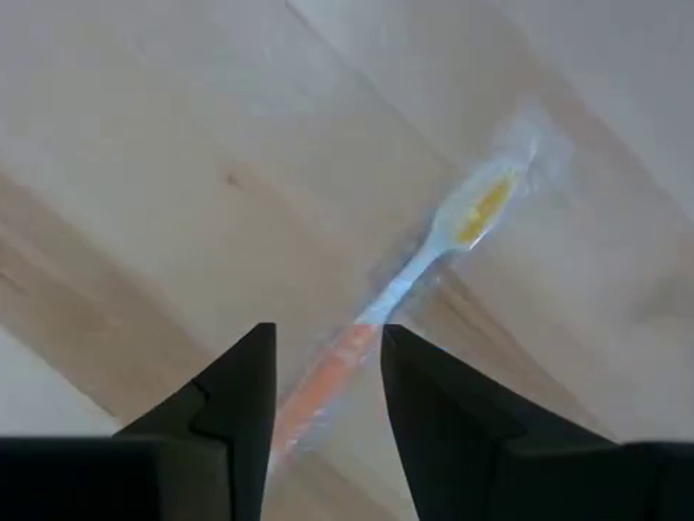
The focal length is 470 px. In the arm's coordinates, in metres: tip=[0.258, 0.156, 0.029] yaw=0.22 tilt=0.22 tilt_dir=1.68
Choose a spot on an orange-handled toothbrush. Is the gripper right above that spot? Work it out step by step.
Orange-handled toothbrush: at (346, 352)
Where the gripper would land: (313, 299)
Gap right in the image: about 0.011 m
Gap up in the image: about -0.018 m
Image right, in the arm's axes = (cos(yaw), sin(yaw)) = (cos(0.22), sin(0.22)) = (0.976, 0.218)
Image up, in the arm's axes = (-sin(yaw), cos(yaw)) = (-0.218, 0.976)
Move = gap right * image right + gap up * image up = 0.011 * (0.976, 0.218) + (-0.018) * (-0.218, 0.976) = (0.015, -0.015) m
Goal = tip + move = (0.258, 0.156) + (0.015, -0.015) = (0.273, 0.141) m
Distance to move = sqrt(0.015^2 + (-0.015)^2) = 0.021 m
Lined up (within 0.02 m)? 0.021 >= 0.02, so no
